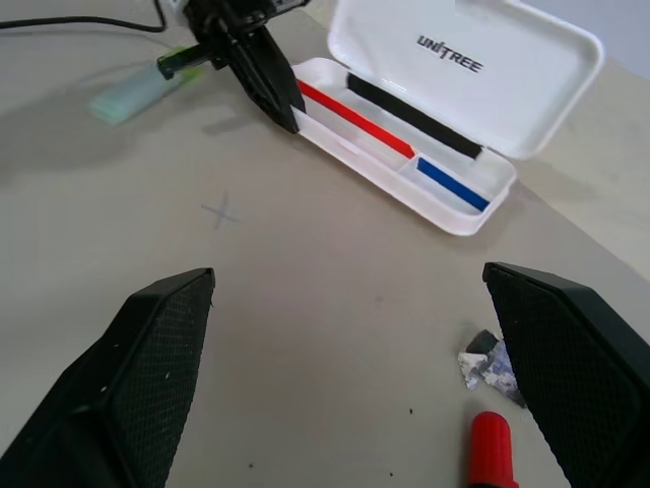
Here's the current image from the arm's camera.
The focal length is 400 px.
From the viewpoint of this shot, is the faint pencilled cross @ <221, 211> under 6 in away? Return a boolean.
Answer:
false
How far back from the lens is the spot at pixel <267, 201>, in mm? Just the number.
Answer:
251
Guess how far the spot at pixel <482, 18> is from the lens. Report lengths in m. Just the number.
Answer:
0.270
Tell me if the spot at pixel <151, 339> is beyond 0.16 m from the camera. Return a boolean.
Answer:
false
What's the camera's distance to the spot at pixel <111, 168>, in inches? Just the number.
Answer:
9.6
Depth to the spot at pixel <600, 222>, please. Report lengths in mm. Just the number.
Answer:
297
